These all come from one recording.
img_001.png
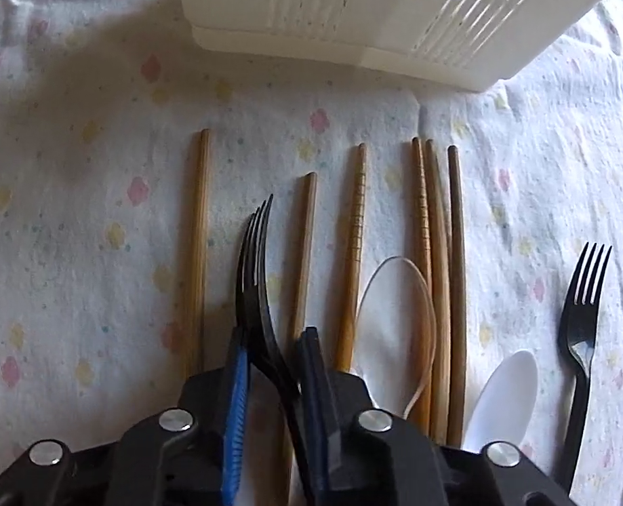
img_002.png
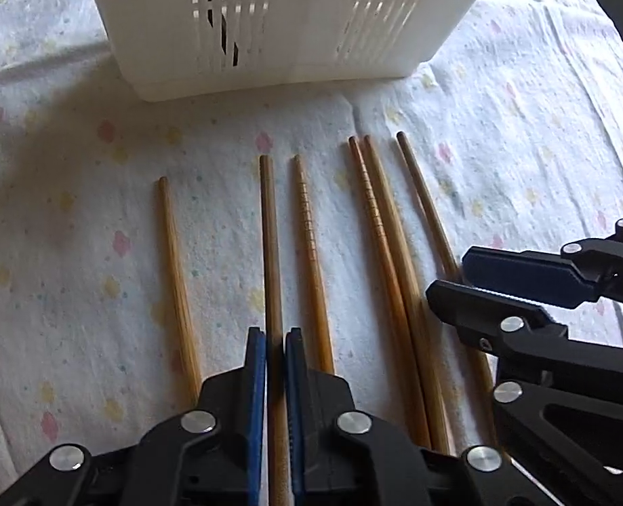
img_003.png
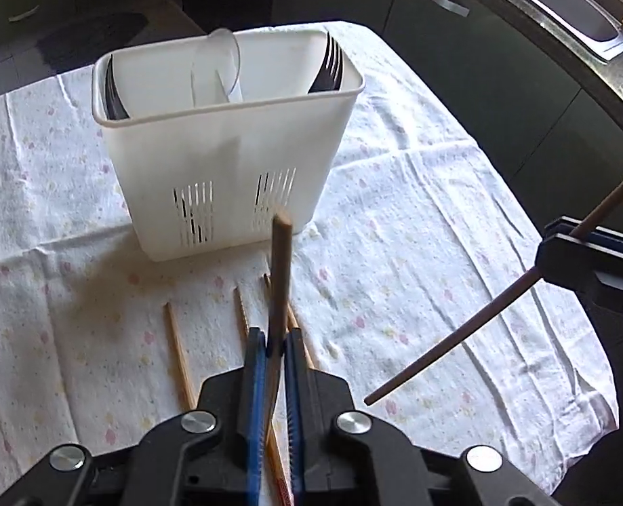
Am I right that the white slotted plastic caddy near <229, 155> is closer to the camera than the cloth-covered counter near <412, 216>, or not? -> Yep
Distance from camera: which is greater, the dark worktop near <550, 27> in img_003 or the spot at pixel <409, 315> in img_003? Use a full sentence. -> Given the dark worktop near <550, 27> in img_003 and the spot at pixel <409, 315> in img_003, the farther one from the lens is the dark worktop near <550, 27> in img_003.
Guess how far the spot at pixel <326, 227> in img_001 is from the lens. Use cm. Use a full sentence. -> The distance between the lens and the spot at pixel <326, 227> in img_001 is 14.3 centimetres.
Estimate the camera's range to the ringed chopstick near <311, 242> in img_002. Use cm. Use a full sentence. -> Looking through the camera, the ringed chopstick near <311, 242> in img_002 is about 16.0 centimetres away.
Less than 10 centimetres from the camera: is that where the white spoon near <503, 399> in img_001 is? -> Nope
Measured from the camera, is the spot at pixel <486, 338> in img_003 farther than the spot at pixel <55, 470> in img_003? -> Yep
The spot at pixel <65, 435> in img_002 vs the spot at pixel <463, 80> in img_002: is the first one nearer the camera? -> Yep
